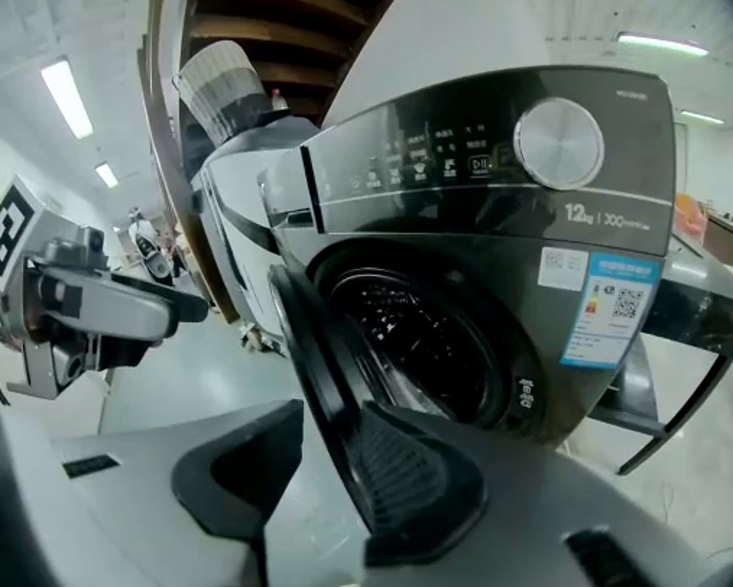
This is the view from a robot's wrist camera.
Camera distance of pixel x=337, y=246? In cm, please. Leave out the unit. 31.9
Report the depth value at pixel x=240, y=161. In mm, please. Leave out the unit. 604
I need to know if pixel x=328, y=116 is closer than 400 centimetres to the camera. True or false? True
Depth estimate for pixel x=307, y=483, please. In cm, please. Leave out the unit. 60.3
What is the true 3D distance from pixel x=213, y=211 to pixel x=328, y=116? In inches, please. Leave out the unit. 59.7
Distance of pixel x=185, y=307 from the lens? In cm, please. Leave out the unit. 16.3
